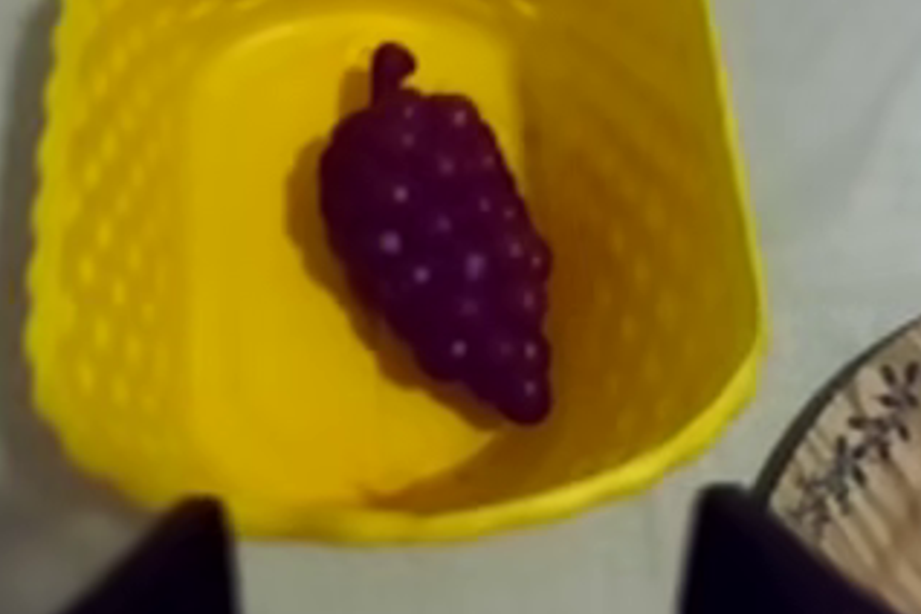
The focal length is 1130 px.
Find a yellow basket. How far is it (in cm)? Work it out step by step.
Pixel: (111, 270)
Edges: (36, 167), (742, 167)
Size in the image = 742 - 36 = 706 px
Physical size ≈ 19.3 cm
Depth = focal length · physical size / size in the image = 1130 · 19.3 / 706 = 30.9 cm
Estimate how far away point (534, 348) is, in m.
0.369
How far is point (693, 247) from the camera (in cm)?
32.0
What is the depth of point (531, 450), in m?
0.370
